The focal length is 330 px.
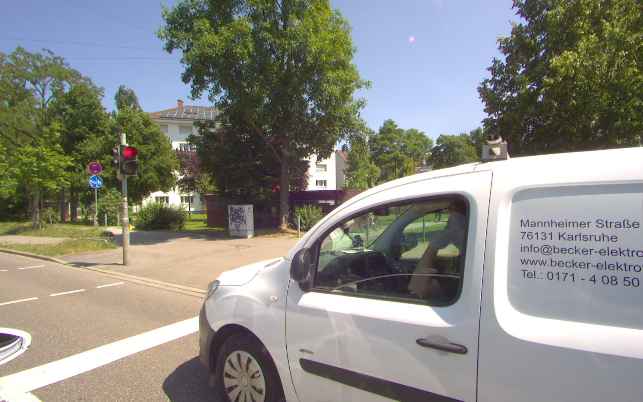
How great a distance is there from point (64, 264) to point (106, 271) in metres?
2.18

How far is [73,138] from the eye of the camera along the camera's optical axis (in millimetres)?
32907

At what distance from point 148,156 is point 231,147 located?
17352 millimetres

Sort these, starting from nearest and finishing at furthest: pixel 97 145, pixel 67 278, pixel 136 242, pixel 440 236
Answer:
pixel 440 236 < pixel 67 278 < pixel 136 242 < pixel 97 145

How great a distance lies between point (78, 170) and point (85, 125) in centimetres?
709

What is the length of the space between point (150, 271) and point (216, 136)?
32.9 feet

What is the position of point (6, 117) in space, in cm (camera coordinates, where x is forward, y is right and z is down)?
(2522, -2419, -659)

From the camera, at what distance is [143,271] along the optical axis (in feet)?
25.6

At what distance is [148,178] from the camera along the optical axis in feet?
93.4

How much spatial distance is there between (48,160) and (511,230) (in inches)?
921

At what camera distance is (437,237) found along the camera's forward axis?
1838 millimetres

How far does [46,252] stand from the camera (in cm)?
1030

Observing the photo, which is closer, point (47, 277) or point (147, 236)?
point (47, 277)

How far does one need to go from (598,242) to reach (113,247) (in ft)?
43.2

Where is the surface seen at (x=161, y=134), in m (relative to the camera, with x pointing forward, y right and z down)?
(30.76, -15.01, -6.58)

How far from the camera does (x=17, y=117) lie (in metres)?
25.2

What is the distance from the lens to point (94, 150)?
103ft

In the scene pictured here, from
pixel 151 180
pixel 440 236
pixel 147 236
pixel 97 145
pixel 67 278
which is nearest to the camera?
pixel 440 236

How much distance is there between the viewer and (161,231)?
689 inches

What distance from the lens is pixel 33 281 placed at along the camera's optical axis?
22.6 feet

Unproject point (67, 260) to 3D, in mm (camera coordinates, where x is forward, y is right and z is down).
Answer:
(9472, -7322, 1475)

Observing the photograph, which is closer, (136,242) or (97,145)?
(136,242)
